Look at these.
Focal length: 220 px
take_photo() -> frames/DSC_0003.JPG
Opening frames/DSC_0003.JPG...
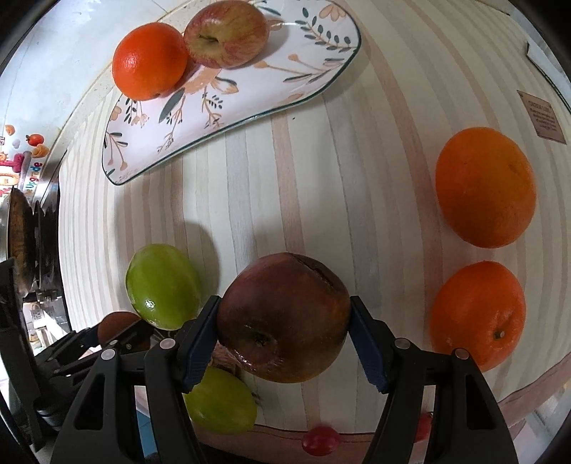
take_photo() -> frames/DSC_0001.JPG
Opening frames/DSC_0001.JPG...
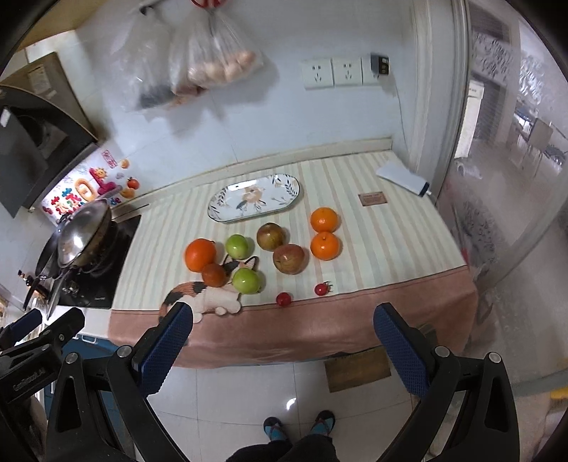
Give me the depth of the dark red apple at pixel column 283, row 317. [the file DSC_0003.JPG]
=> Maybe 3.3 in.
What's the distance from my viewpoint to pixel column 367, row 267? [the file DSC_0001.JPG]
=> It's 17.7 in away.
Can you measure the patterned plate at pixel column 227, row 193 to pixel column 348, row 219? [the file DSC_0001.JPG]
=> I get 15.0 in.
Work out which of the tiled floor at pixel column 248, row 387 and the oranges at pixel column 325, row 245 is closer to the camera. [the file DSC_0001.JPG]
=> Should be the oranges.
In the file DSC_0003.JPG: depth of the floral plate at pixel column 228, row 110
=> 5.6 in or so.
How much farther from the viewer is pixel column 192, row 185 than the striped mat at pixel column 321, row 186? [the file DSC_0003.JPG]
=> By about 1.2 in.
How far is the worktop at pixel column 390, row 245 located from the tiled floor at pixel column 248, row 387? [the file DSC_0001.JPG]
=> The distance is about 41.1 in.
